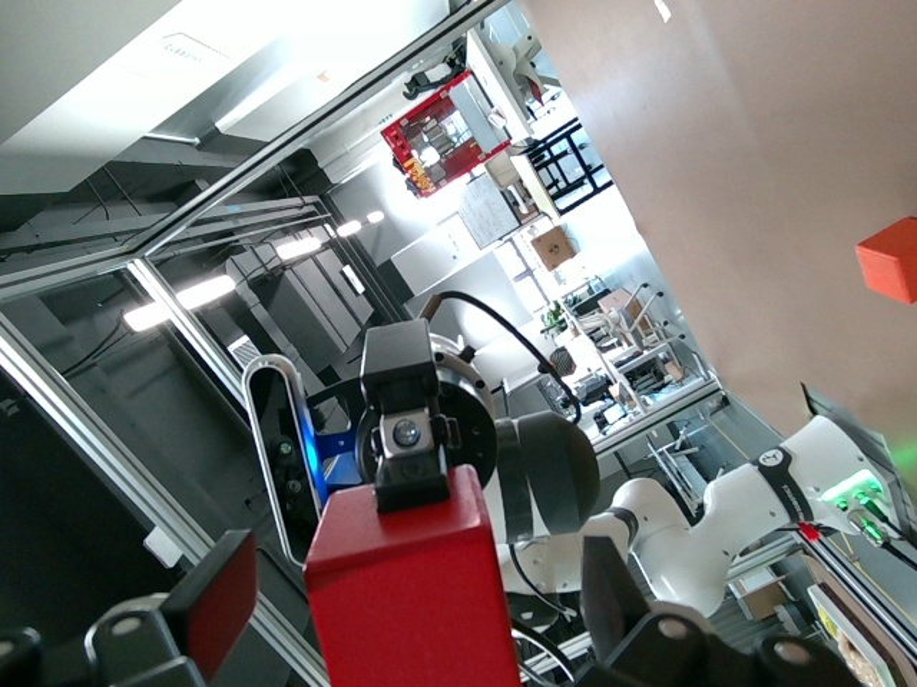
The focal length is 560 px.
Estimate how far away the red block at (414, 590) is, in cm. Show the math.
Actual size ≈ 5.7 cm
Edges: (311, 611), (499, 574)
Apparent size = √((499 - 311)² + (611 - 574)²) = 192 px
Distance from the camera = focal length × actual size / apparent size = 560 × 5.7 / 192 = 16.6 cm
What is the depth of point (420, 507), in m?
0.183
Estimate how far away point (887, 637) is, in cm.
135.0
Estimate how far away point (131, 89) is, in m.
2.749
